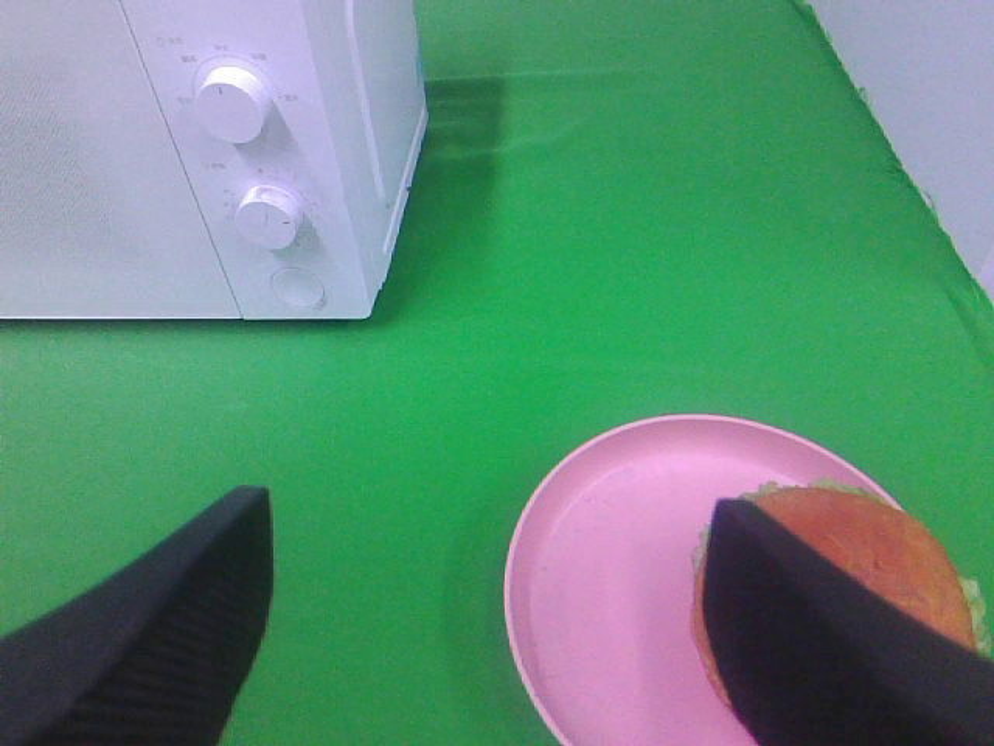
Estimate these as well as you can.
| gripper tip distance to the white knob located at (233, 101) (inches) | 14 |
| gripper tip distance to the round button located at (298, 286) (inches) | 17 |
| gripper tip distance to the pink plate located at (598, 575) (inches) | 12 |
